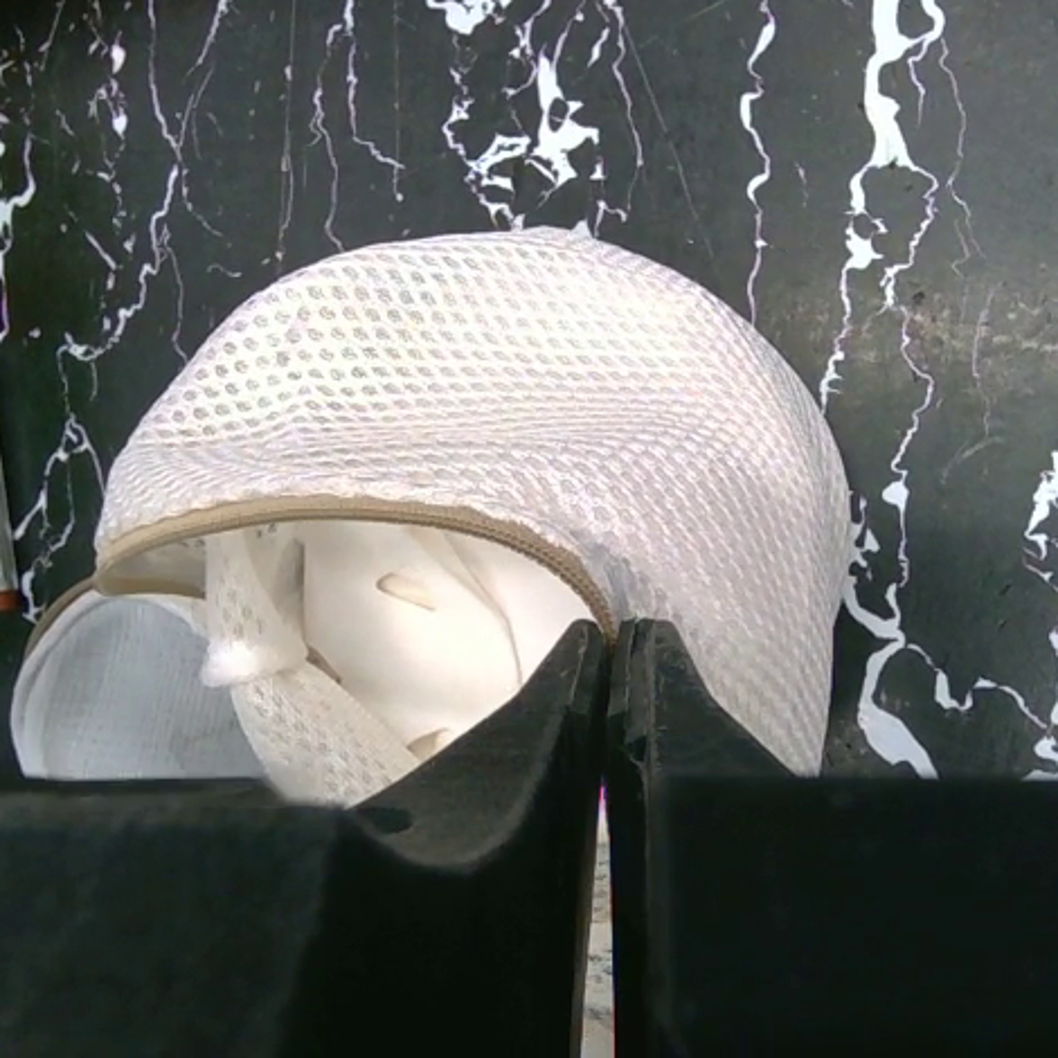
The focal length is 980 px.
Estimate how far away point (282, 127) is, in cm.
31.9
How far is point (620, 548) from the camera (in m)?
0.175
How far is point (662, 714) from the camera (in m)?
0.101
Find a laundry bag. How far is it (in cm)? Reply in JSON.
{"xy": [485, 444], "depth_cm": 18.9}
